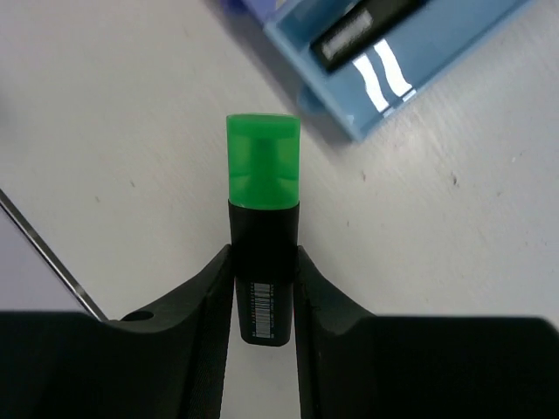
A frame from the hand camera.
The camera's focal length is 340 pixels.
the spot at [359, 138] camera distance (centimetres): 16.9
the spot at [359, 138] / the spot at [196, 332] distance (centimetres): 12.9
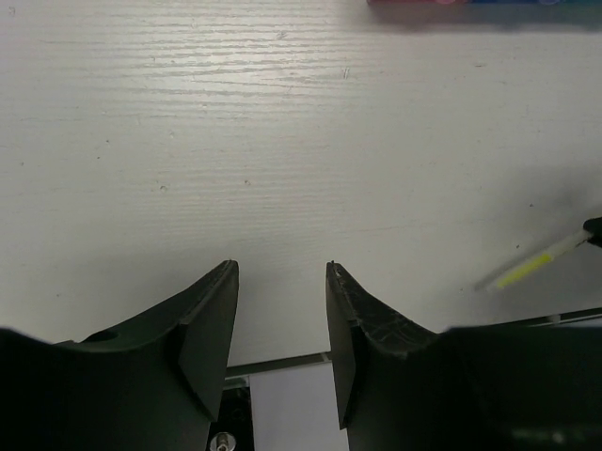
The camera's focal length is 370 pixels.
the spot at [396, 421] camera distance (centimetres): 6.2
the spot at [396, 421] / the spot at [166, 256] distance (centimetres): 21.2
